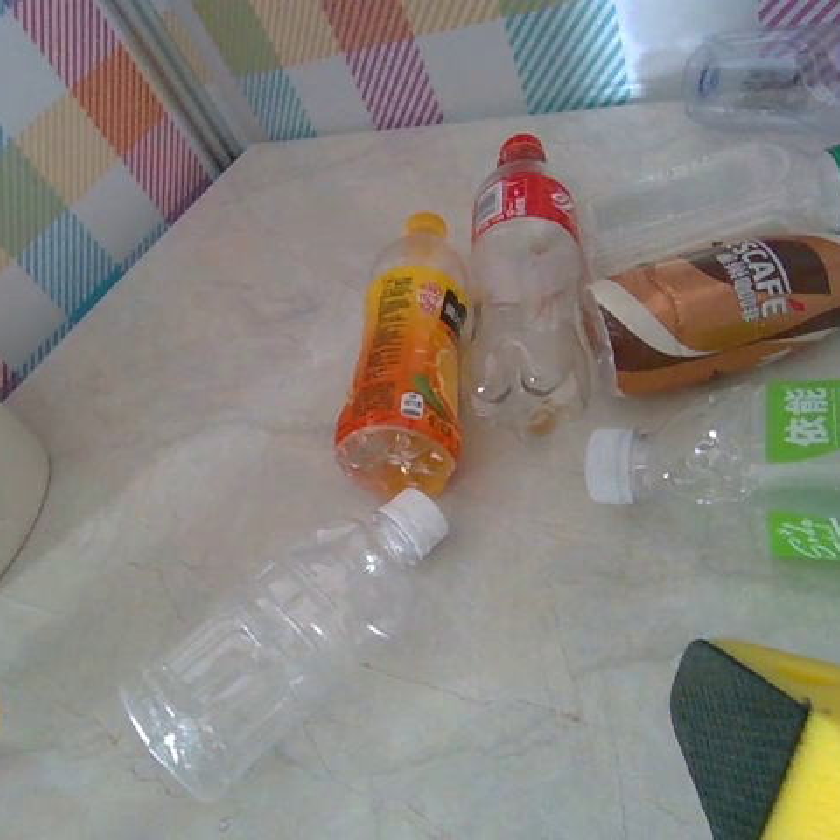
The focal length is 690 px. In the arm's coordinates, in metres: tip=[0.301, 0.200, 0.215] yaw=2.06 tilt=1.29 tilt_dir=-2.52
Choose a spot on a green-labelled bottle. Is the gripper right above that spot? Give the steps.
Green-labelled bottle: pixel (751, 447)
Where the gripper would land: below the image
Offset right in the image ≈ 0.099 m
Offset up in the image ≈ 0.126 m
Image right, in the arm's axes = (cos(yaw), sin(yaw)) = (cos(2.06), sin(2.06)) = (-0.470, 0.883)
Image up, in the arm's axes = (-sin(yaw), cos(yaw)) = (-0.883, -0.470)
Move = offset right × image right + offset up × image up = 0.099 × (-0.470, 0.883) + 0.126 × (-0.883, -0.470) = (-0.158, 0.028) m
Goal = tip + move = (0.301, 0.200) + (-0.158, 0.028) = (0.143, 0.228) m
Distance to move = √((-0.158)² + 0.028²) = 0.160 m
Lined up (within 0.02 m)? 0.160 ≥ 0.02, so no
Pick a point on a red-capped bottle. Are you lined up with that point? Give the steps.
Red-capped bottle: pixel (524, 289)
Where the gripper would land: below the image
Offset right in the image ≈ 0.046 m
Offset up in the image ≈ 0.260 m
Image right, in the arm's axes = (cos(yaw), sin(yaw)) = (cos(2.06), sin(2.06)) = (-0.470, 0.883)
Image up, in the arm's axes = (-sin(yaw), cos(yaw)) = (-0.883, -0.470)
Move = offset right × image right + offset up × image up = 0.046 × (-0.470, 0.883) + 0.260 × (-0.883, -0.470) = (-0.251, -0.082) m
Goal = tip + move = (0.301, 0.200) + (-0.251, -0.082) = (0.050, 0.118) m
Distance to move = √((-0.251)² + (-0.082)²) = 0.264 m
Lined up (within 0.02 m)? 0.264 ≥ 0.02, so no
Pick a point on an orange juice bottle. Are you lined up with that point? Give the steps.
Orange juice bottle: pixel (401, 375)
Where the gripper would land: below the image
Offset right in the image ≈ -0.023 m
Offset up in the image ≈ 0.224 m
Image right, in the arm's axes = (cos(yaw), sin(yaw)) = (cos(2.06), sin(2.06)) = (-0.470, 0.883)
Image up, in the arm's axes = (-sin(yaw), cos(yaw)) = (-0.883, -0.470)
Move = offset right × image right + offset up × image up = -0.023 × (-0.470, 0.883) + 0.224 × (-0.883, -0.470) = (-0.187, -0.126) m
Goal = tip + move = (0.301, 0.200) + (-0.187, -0.126) = (0.114, 0.074) m
Distance to move = √((-0.187)² + (-0.126)²) = 0.225 m
Lined up (within 0.02 m)? 0.225 ≥ 0.02, so no
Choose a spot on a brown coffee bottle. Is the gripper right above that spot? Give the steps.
Brown coffee bottle: pixel (734, 315)
Where the gripper would land: below the image
Offset right in the image ≈ 0.123 m
Offset up in the image ≈ 0.199 m
Image right, in the arm's axes = (cos(yaw), sin(yaw)) = (cos(2.06), sin(2.06)) = (-0.470, 0.883)
Image up, in the arm's axes = (-sin(yaw), cos(yaw)) = (-0.883, -0.470)
Move = offset right × image right + offset up × image up = 0.123 × (-0.470, 0.883) + 0.199 × (-0.883, -0.470) = (-0.234, 0.015) m
Goal = tip + move = (0.301, 0.200) + (-0.234, 0.015) = (0.067, 0.215) m
Distance to move = √((-0.234)² + 0.015²) = 0.234 m
Lined up (within 0.02 m)? 0.234 ≥ 0.02, so no
